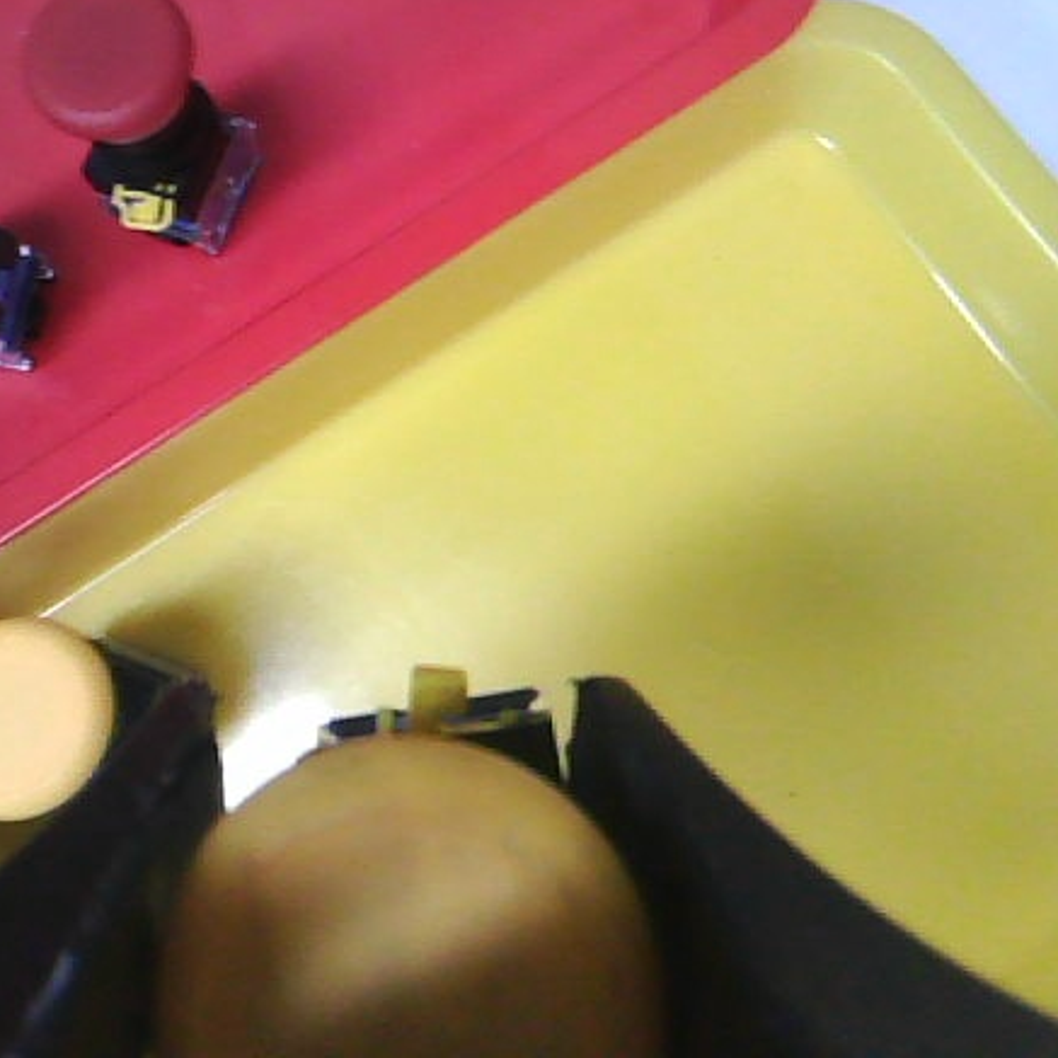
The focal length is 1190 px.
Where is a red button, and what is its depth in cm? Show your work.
Location: (107, 47)
Opposite edges: (25, 60), (192, 60)
Span in the image = 192 - 25 = 167 px
True span: about 3.7 cm
Depth = focal length * true span / span in the image = 1190 * 3.7 / 167 = 26.4 cm
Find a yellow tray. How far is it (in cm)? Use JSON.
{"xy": [780, 429], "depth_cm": 30.6}
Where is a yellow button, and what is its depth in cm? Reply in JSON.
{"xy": [18, 708], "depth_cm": 23.3}
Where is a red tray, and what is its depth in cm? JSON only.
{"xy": [437, 54], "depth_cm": 33.9}
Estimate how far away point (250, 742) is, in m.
0.302
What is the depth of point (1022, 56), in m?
0.325
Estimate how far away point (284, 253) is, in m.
0.329
